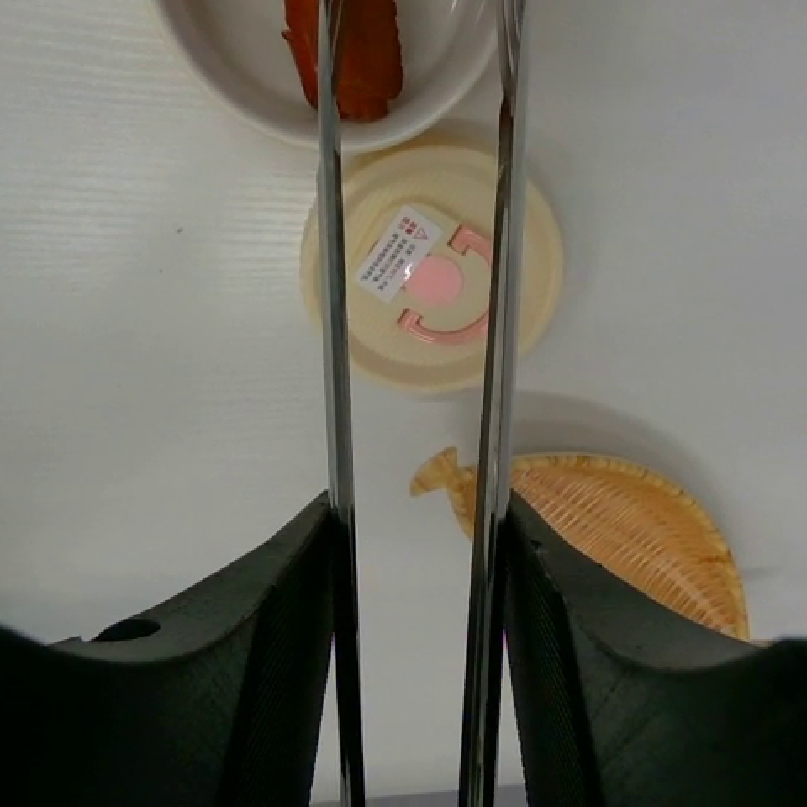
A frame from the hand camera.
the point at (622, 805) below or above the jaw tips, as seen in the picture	below
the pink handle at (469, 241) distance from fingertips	16.1 cm
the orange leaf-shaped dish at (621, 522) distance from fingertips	28.1 cm
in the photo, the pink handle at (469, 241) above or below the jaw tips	above
